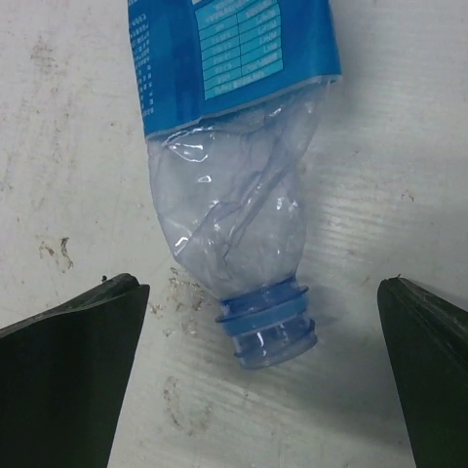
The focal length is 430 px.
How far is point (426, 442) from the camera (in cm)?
10.8
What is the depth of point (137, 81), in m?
0.170
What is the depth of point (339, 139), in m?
0.159
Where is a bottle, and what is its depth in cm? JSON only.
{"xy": [228, 200], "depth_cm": 14.4}
